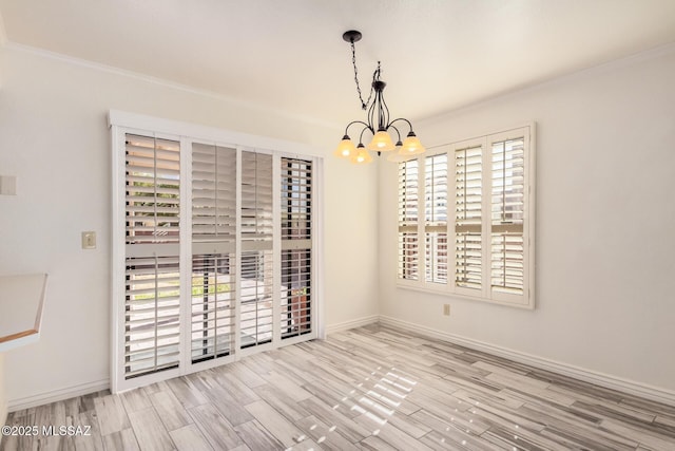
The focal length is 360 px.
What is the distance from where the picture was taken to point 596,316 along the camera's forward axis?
116 inches

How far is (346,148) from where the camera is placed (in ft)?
8.03

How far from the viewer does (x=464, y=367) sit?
3.32 meters

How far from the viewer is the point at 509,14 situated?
7.14ft

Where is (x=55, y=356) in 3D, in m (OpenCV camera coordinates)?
(-2.07, 0.96, 2.68)

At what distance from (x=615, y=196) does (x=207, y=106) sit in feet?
11.7

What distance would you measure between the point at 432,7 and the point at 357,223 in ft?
9.13

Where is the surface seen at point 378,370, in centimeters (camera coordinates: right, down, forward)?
(36, 129, 326)

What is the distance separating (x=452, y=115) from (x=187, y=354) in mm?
3533

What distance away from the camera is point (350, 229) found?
178 inches

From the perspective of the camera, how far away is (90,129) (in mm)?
2811

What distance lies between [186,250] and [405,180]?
8.58ft

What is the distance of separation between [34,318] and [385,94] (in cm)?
310

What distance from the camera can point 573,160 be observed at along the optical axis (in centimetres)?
308

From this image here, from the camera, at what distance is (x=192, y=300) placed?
3.21 meters

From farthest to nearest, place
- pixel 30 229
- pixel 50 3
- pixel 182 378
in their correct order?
pixel 182 378 → pixel 30 229 → pixel 50 3

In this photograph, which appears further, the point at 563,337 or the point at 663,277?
the point at 563,337

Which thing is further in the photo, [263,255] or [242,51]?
[263,255]

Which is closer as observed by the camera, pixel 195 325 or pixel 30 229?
pixel 30 229

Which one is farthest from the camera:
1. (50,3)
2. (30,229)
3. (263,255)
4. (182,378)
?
(263,255)

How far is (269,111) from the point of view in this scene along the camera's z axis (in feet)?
12.6

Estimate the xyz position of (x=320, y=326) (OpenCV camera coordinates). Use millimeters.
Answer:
(-198, 1152, 4145)

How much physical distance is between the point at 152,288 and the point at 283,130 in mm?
2040
